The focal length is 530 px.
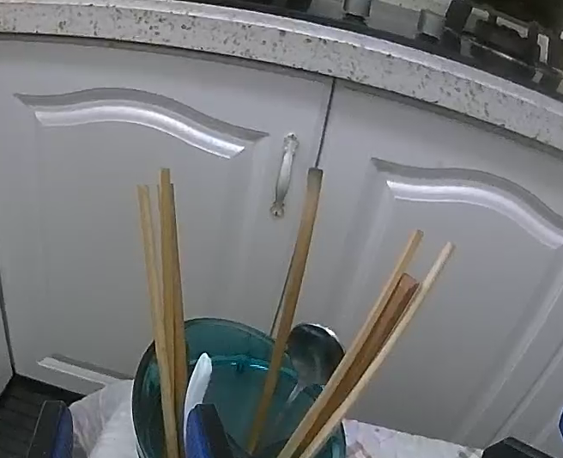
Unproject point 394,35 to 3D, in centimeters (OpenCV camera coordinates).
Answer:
(14.7, -23.0, 60.2)

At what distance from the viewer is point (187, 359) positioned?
0.290m

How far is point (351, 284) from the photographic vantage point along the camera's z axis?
717 mm

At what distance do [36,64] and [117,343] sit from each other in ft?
1.544

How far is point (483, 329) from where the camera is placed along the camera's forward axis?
72.9 cm

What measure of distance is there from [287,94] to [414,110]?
5.75 inches

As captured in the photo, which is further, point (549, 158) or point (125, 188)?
point (125, 188)

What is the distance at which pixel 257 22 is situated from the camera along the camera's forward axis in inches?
21.07

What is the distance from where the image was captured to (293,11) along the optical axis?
1.983 ft

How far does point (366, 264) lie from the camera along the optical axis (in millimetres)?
697

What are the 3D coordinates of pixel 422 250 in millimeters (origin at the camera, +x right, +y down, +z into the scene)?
(186, 23, 677)

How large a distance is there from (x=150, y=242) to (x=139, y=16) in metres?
0.364

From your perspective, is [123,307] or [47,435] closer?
[47,435]

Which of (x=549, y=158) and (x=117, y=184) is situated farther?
(x=117, y=184)

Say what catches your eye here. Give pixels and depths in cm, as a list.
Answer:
- metal spoon (312, 348): 30.0 cm

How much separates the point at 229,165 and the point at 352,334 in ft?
1.001

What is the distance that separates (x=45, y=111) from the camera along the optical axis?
0.623 metres

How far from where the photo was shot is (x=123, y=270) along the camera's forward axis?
0.745 metres
